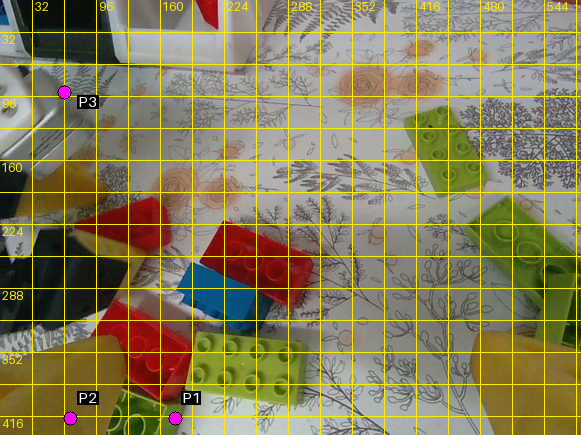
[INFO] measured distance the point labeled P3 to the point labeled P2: 6.5 inches
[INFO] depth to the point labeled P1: 7.8 inches
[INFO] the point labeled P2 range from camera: 2.9 inches
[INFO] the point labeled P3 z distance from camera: 7.0 inches
